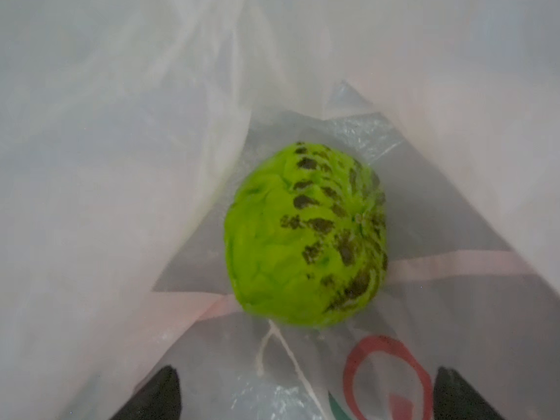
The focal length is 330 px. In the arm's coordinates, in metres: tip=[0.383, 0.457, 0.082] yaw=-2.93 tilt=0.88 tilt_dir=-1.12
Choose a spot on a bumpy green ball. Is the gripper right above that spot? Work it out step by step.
Bumpy green ball: pixel (305, 234)
Where the gripper would land: (346, 363)
Error right in the picture ≈ -0.004 m
Error up in the picture ≈ 0.045 m
Picture right, in the arm's axes = (cos(yaw), sin(yaw)) = (cos(-2.93), sin(-2.93)) = (-0.978, -0.210)
Picture up, in the arm's axes = (-sin(yaw), cos(yaw)) = (0.210, -0.978)
Move = error right · picture right + error up · picture up = -0.004 · (-0.978, -0.210) + 0.045 · (0.210, -0.978) = (0.013, -0.043) m
Goal = tip + move = (0.383, 0.457) + (0.013, -0.043) = (0.396, 0.414) m
Length of the move = √(0.013² + (-0.043)²) = 0.045 m
Lined up (within 0.02 m)? 0.045 ≥ 0.02, so no
